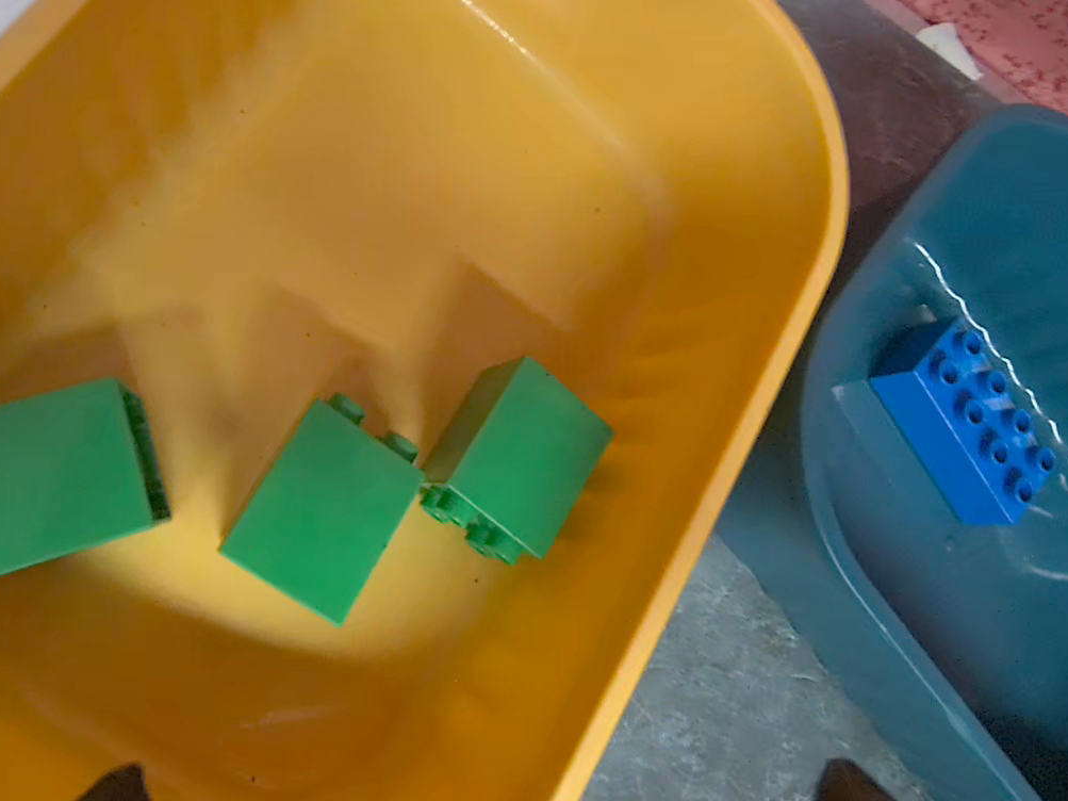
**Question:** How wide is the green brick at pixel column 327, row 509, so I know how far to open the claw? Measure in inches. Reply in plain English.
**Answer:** The green brick at pixel column 327, row 509: about 1.2 in.

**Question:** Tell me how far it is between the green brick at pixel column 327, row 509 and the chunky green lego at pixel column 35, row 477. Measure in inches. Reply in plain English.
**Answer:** It comes to 2.3 in.

